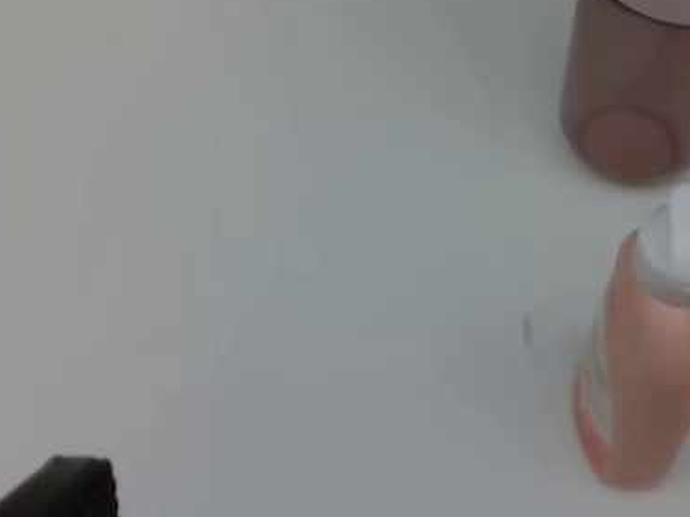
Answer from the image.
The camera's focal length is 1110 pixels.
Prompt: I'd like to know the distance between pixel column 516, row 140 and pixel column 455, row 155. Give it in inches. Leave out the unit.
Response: 1.1

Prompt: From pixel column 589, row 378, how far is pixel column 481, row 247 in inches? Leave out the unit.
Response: 3.8

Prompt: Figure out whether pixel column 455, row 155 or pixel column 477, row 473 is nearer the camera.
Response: pixel column 477, row 473

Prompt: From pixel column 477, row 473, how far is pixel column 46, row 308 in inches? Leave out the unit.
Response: 6.8

